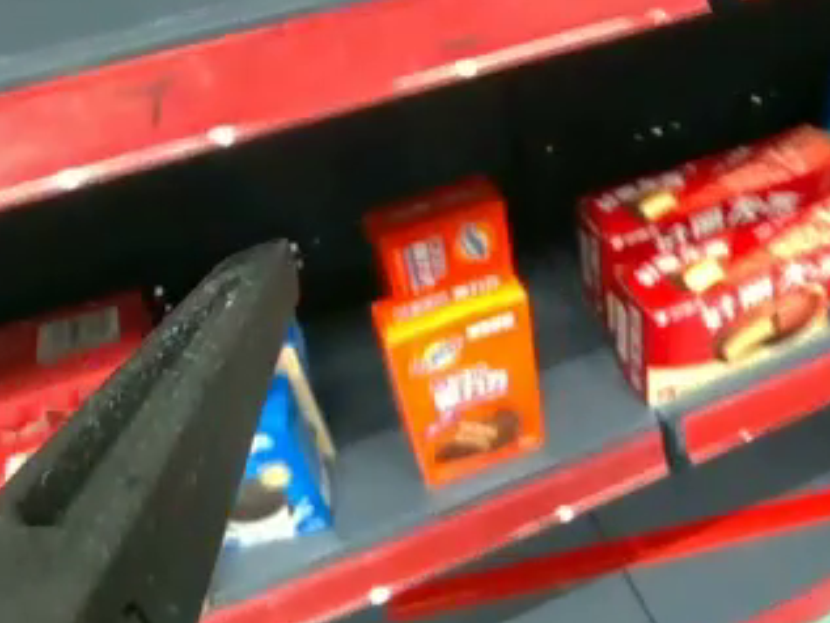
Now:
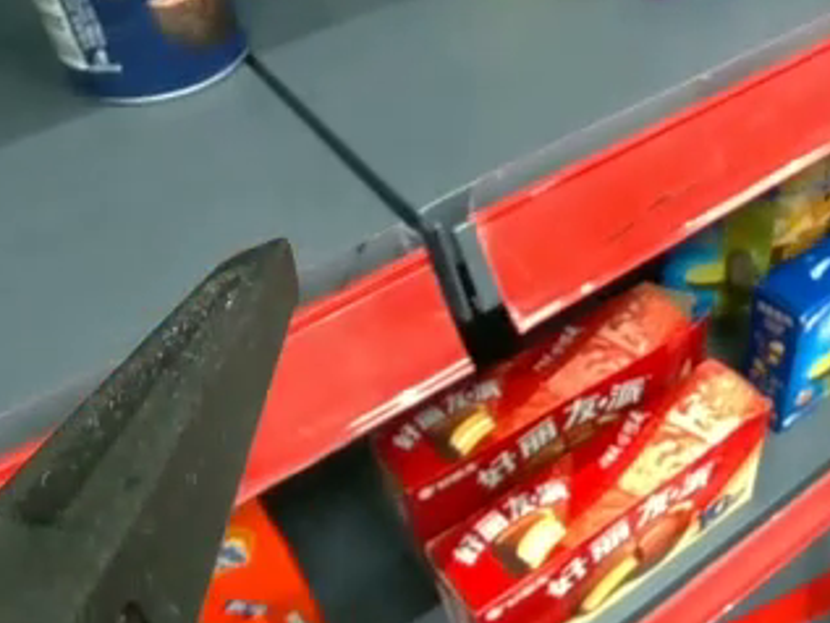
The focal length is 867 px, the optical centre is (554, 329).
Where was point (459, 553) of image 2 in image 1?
[640, 275]
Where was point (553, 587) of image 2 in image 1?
[707, 315]
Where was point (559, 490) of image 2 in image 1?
[721, 248]
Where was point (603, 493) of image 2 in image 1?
[756, 251]
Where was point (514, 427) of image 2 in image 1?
[690, 206]
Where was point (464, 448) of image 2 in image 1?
[650, 214]
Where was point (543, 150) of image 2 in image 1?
out of view
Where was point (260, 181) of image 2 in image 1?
out of view
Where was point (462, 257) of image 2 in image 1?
out of view
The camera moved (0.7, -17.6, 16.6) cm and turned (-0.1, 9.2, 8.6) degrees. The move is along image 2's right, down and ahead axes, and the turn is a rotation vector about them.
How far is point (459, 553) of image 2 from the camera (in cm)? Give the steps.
Match in image 1: (640, 275)
Lens distortion: small
Corrected for the turn = (640, 275) rotated by (0.1, -9.2, -8.6) degrees = (492, 272)
Parallax in y = 272 − 553 = -281 px
Pixels from centre = 272 − 329 = -57 px
Depth = (focal length × move down − pixels from centre × move ahead) ÷ parallax = (867 × (-17.6) − (-57) × 16.6) ÷ (-281) = (-15259.2 − (-946.2)) ÷ (-281) = -14313 ÷ (-281) = 50.9 cm
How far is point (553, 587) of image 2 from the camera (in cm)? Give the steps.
Match in image 1: (707, 315)
Lens distortion: small
Corrected for the turn = (707, 315) rotated by (0.1, -9.2, -8.6) degrees = (563, 302)
Parallax in y = 302 − 587 = -285 px
Pixels from centre = 302 − 329 = -27 px
Depth = (focal length × move down − pixels from centre × move ahead) ÷ parallax = (867 × (-17.6) − (-27) × 16.6) ÷ (-285) = (-15259.2 − (-448.2)) ÷ (-285) = -14811 ÷ (-285) = 52.0 cm
